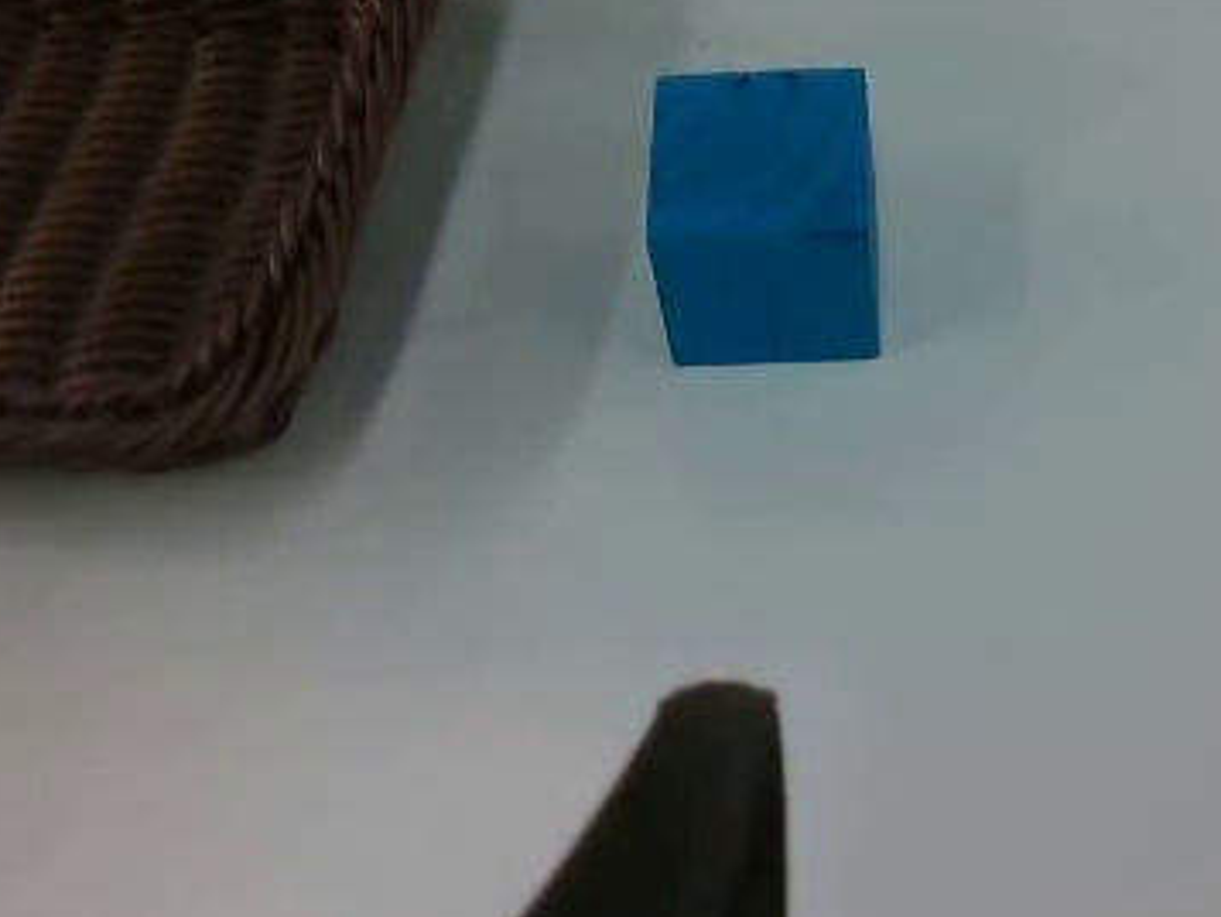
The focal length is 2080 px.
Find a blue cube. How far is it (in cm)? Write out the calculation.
Location: (764, 155)
Endpoints: (756, 72), (767, 359)
Apparent span = sqrt((767 - 756)^2 + (359 - 72)^2) = 287 px
Actual span ≈ 6.6 cm
Depth = focal length * actual span / apparent span = 2080 * 6.6 / 287 = 47.8 cm
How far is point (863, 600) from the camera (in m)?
0.444
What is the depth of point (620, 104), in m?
0.542
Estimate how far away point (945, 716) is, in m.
0.426
